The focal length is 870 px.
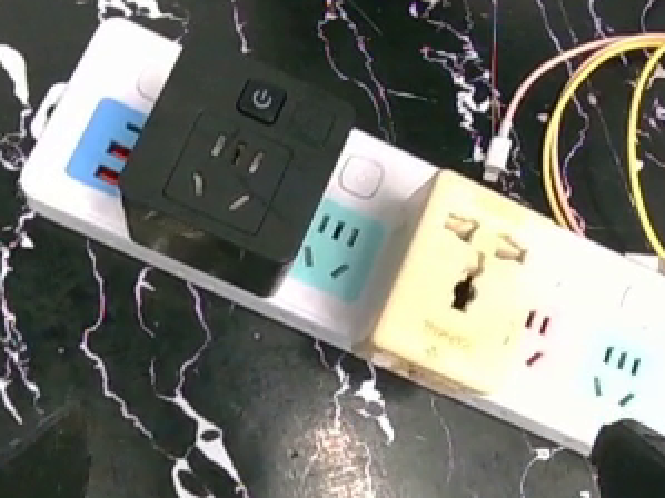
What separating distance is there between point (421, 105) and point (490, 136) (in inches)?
1.33

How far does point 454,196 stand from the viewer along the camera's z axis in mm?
294

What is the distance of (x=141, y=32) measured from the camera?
33.9 centimetres

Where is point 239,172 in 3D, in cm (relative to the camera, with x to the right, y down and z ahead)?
(-2.9, -2.3, 27.2)

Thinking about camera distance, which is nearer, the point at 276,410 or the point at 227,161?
the point at 227,161

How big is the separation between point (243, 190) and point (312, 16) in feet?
0.47

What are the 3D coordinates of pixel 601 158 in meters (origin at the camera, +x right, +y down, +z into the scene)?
(0.123, -0.041, 0.397)

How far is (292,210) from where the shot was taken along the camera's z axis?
27.2 cm

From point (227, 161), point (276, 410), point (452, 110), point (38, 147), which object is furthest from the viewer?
point (452, 110)

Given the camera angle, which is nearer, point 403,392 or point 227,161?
point 227,161

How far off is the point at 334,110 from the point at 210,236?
0.06m

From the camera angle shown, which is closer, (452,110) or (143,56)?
(143,56)

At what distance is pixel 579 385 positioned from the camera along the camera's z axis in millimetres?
337

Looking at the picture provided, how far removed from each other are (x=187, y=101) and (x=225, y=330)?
0.353 ft

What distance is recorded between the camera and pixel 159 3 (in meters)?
0.38

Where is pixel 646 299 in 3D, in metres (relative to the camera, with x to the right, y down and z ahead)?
(0.129, 0.021, 0.350)

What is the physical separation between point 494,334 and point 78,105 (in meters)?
0.17

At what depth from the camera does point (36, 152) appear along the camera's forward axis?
32.3cm

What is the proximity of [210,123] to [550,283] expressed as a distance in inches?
6.04

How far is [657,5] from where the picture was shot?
42.1 centimetres

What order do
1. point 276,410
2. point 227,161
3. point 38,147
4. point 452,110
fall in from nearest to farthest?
point 227,161, point 38,147, point 276,410, point 452,110

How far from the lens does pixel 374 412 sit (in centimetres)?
35.1

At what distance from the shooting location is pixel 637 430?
133 millimetres
